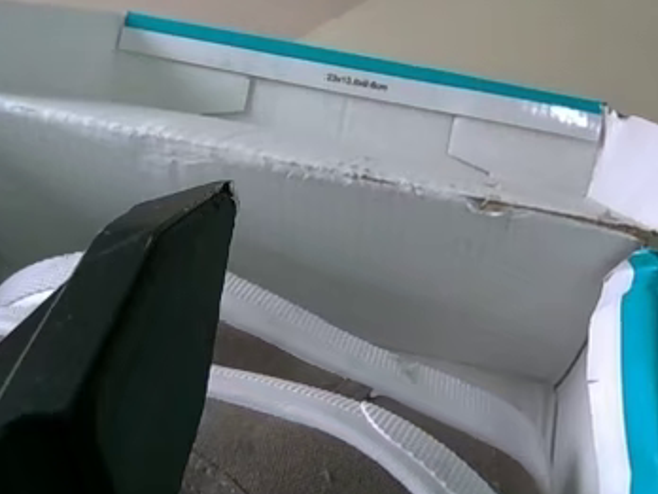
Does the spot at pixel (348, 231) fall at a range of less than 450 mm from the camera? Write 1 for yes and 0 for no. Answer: 1
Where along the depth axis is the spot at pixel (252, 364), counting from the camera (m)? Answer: 0.172 m
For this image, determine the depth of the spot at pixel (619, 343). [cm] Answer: 16.2 cm
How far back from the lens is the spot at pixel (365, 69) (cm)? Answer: 22.2 cm
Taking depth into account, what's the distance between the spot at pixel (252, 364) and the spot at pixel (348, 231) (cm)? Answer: 4.3 cm
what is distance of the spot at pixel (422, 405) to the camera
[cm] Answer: 17.8 cm
